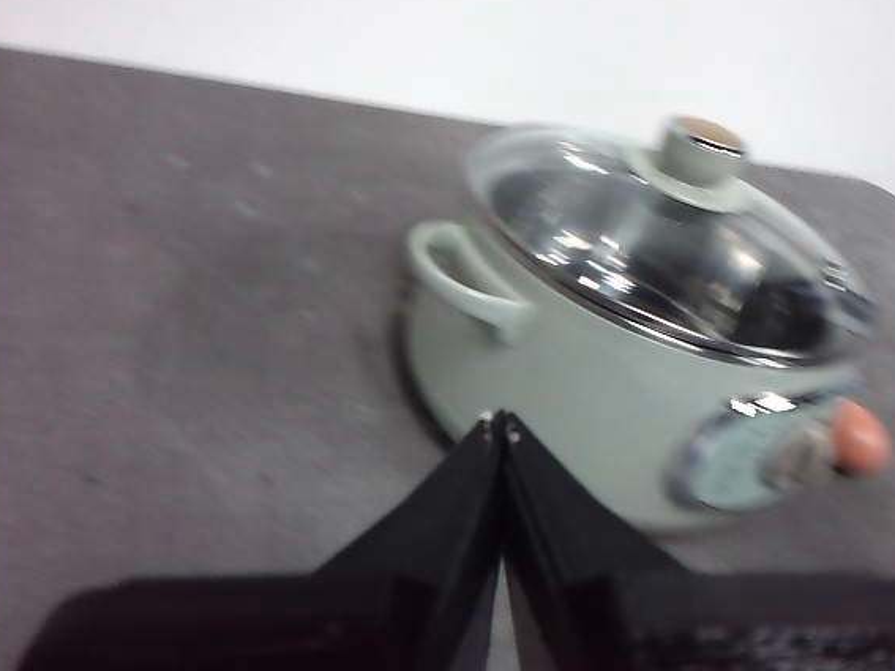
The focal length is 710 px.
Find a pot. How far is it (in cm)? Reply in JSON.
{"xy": [605, 319], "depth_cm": 30.7}
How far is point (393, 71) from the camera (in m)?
0.811
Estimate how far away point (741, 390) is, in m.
0.314
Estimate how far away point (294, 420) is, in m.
0.389
